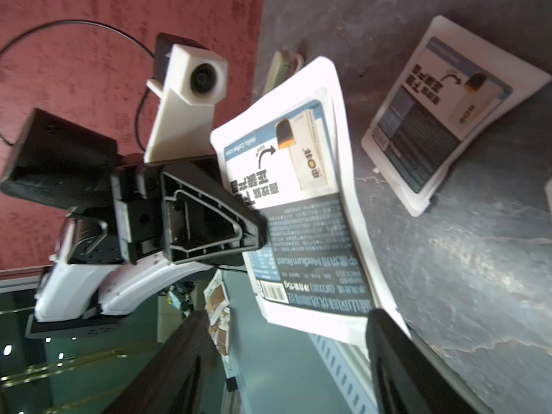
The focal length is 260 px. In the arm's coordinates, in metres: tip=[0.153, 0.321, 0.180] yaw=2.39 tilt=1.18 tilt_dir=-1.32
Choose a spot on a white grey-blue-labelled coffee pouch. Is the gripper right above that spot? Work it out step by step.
White grey-blue-labelled coffee pouch: at (302, 212)
Going straight down, the gripper lands at: (373, 305)
Offset right in the picture: about -0.023 m
Offset up in the picture: about 0.036 m
Picture right, in the arm's axes = (cos(yaw), sin(yaw)) = (cos(2.39), sin(2.39)) = (-0.731, 0.683)
Picture up, in the arm's axes = (-sin(yaw), cos(yaw)) = (-0.683, -0.731)
Move = offset right * picture right + offset up * picture up = -0.023 * (-0.731, 0.683) + 0.036 * (-0.683, -0.731) = (-0.008, -0.042) m
Target = tip + move = (0.153, 0.321) + (-0.008, -0.042) = (0.145, 0.279) m
Distance to move = sqrt((-0.008)^2 + (-0.042)^2) = 0.043 m
Lined up (within 0.02 m)? 0.043 >= 0.02, so no
